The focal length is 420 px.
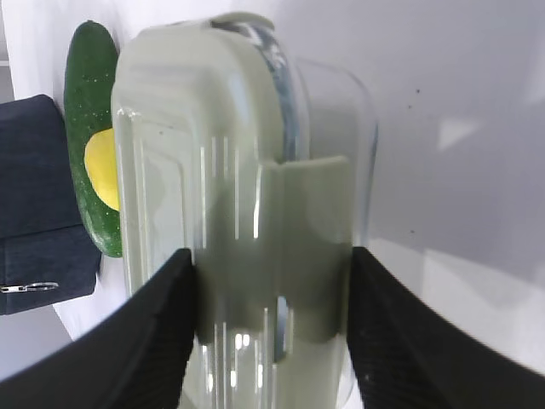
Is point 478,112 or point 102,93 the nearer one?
point 478,112

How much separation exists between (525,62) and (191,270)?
9.1 cm

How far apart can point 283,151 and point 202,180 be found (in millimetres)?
22

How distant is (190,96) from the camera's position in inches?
4.06

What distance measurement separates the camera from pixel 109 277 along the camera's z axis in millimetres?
436

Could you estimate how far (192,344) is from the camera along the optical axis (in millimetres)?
110

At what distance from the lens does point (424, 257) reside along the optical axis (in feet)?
0.406

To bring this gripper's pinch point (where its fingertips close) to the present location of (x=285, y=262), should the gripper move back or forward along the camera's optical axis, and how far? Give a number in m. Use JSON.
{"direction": "back", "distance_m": 0.024}

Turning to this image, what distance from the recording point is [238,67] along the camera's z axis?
9.6cm

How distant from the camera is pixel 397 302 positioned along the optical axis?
0.088 meters

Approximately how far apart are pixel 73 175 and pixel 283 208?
279mm

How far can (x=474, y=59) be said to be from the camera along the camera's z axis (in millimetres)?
102

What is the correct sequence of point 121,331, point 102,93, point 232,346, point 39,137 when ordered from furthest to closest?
point 39,137, point 102,93, point 232,346, point 121,331

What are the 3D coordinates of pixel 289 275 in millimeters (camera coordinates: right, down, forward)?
(4, 20, 98)

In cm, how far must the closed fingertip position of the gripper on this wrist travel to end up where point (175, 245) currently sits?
3.0

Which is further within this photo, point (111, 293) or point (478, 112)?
point (111, 293)

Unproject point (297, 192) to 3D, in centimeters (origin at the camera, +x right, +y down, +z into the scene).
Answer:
(0.5, 0.1, 9.4)

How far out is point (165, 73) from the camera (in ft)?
0.378

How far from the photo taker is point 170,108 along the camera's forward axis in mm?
113

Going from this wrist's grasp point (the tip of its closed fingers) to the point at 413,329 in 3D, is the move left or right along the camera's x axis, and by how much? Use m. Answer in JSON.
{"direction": "right", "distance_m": 0.027}

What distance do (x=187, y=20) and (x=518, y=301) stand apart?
18.7 centimetres

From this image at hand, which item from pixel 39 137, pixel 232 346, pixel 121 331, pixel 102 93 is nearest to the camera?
pixel 121 331

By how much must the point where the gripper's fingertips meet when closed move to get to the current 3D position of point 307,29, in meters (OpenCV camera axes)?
(0.013, -0.081, 0.024)

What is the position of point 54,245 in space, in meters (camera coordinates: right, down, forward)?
(-0.206, 0.053, 0.394)

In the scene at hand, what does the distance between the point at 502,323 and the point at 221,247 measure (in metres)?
0.074

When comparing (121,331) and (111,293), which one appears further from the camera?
(111,293)

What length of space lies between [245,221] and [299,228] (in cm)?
1.3
